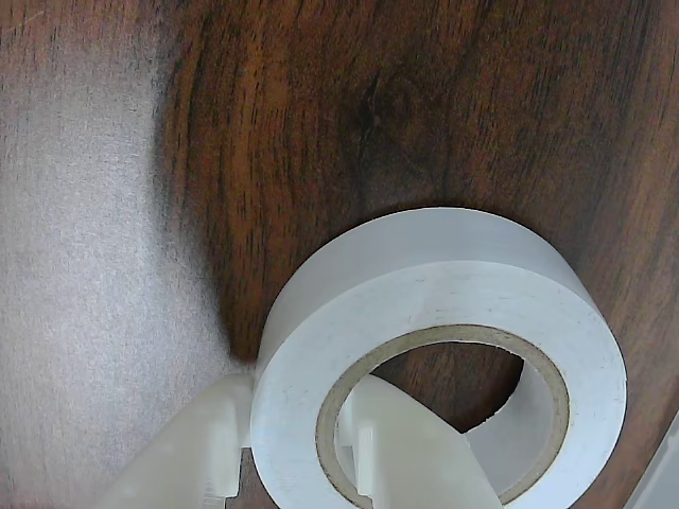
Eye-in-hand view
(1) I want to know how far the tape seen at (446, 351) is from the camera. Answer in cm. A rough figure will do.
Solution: 11 cm.
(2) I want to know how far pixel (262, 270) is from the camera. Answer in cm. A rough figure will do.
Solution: 10 cm.
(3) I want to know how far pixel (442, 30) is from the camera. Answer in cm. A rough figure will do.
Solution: 8 cm.
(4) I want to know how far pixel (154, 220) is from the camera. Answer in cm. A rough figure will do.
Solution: 10 cm.
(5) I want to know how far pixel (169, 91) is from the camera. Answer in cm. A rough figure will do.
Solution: 8 cm.
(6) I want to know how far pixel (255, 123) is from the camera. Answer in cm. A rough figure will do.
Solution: 9 cm.
